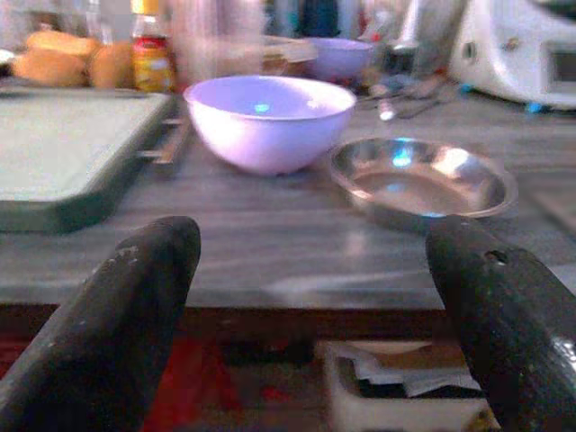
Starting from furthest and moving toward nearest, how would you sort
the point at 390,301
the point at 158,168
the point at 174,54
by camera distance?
the point at 174,54
the point at 158,168
the point at 390,301

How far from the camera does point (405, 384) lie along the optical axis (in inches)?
25.57

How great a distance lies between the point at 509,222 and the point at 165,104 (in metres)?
0.37

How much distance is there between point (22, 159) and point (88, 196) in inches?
3.61

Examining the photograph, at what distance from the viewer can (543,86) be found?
55.9 cm

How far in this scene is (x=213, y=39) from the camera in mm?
408

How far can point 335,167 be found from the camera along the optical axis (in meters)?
0.29

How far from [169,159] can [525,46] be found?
1.892ft

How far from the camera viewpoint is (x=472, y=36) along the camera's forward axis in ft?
2.00

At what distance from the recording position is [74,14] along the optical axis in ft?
1.88

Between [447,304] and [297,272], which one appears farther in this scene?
[297,272]

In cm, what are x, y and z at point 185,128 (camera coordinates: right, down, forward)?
(-10.9, -9.2, 37.1)

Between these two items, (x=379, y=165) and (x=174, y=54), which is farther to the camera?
(x=174, y=54)

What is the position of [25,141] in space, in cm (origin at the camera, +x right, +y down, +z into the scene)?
(-22.7, -6.6, 30.8)

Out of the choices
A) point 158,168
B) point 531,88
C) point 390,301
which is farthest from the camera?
point 531,88

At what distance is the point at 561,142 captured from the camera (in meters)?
0.46

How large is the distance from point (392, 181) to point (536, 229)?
0.369 feet

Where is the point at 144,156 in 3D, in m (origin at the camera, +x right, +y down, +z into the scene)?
(-0.128, -0.054, 0.315)

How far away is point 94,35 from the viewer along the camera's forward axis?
570 mm

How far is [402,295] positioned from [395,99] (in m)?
0.44

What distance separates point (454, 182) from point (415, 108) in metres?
0.27

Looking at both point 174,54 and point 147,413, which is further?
point 174,54

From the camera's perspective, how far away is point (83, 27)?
0.57 m
